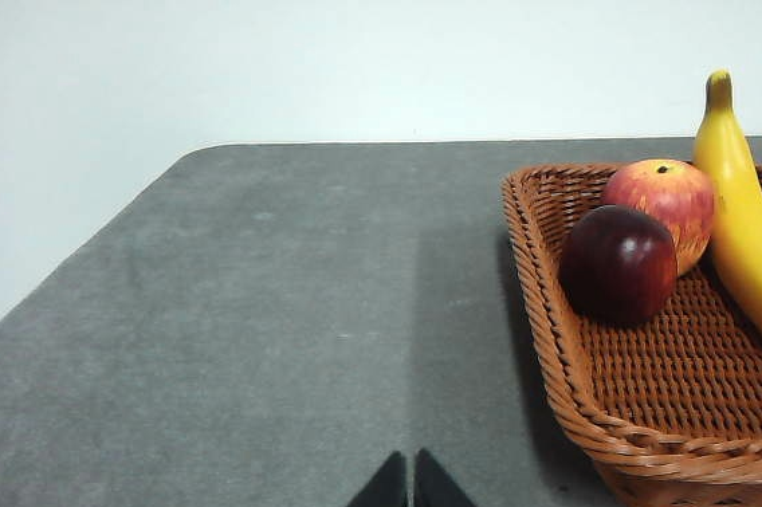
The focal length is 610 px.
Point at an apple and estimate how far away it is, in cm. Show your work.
Location: (667, 188)
Opposite edges: (628, 164), (708, 239)
Size in the image = sqrt((708 - 628)^2 + (239 - 164)^2) = 110 px
Physical size ≈ 6.6 cm
Distance = focal length * physical size / size in the image = 610 * 6.6 / 110 = 36.6 cm
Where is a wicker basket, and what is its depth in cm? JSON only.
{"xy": [698, 419], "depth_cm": 28.5}
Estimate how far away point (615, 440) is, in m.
0.206
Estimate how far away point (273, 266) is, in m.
0.446
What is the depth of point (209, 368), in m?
0.343
